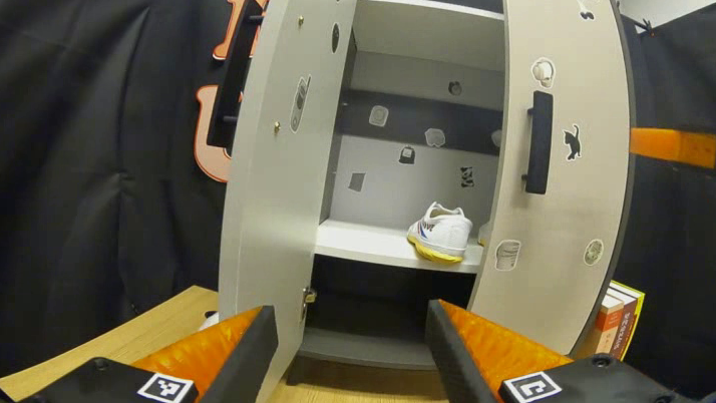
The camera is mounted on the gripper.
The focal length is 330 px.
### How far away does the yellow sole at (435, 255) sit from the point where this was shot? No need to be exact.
around 17 inches

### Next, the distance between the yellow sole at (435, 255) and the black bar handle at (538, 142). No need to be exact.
around 8 inches

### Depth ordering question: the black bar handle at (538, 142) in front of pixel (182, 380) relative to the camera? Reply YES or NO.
NO

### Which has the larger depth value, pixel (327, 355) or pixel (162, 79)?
pixel (162, 79)

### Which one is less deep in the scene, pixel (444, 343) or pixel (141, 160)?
pixel (444, 343)

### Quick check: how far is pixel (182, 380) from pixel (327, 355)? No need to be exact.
around 19 inches

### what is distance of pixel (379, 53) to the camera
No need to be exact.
around 26 inches

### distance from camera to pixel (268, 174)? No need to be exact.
around 9 inches

